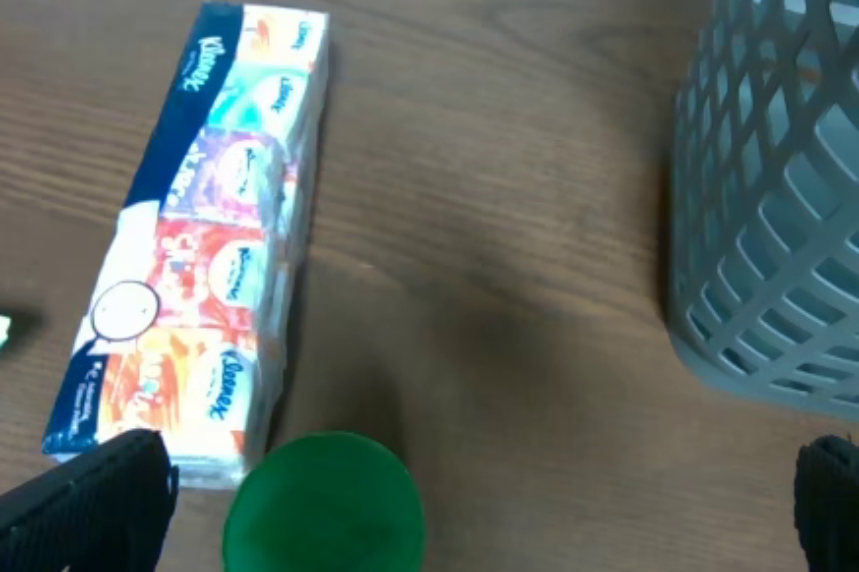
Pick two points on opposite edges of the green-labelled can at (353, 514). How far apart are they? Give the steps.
True size ≈ 6.2 cm
Endpoints: (230, 514), (421, 514)
Size in the image = 421 - 230 = 191 px
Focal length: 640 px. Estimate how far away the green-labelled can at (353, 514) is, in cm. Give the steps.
Distance = focal length · true size / size in the image = 640 · 6.2 / 191 = 20.8 cm
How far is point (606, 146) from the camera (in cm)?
43.8
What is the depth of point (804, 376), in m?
0.29
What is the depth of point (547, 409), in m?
0.33
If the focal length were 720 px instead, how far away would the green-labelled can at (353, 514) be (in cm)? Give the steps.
Distance = focal length · true size / size in the image = 720 · 6.2 / 191 = 23.4 cm
